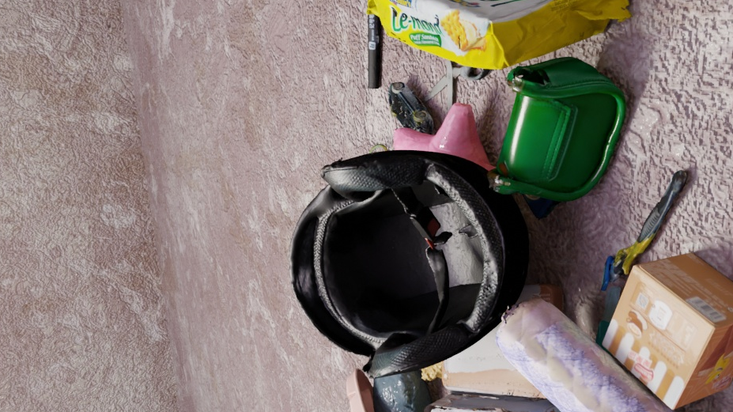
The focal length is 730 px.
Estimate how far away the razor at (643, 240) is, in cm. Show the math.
Opposite edges: (688, 176), (601, 286)
Actual span across the line of sight ≈ 13.4 cm
Apparent span = sqrt((688 - 601)^2 + (286 - 176)^2) = 140 px
Depth = focal length * actual span / apparent span = 730 * 13.4 / 140 = 69.9 cm
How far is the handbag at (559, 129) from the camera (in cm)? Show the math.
Opposite edges: (559, 57), (559, 201)
Actual span across the line of sight ≈ 14.0 cm
Apparent span = 201 - 57 = 144 px
Depth = focal length * actual span / apparent span = 730 * 14.0 / 144 = 71.0 cm
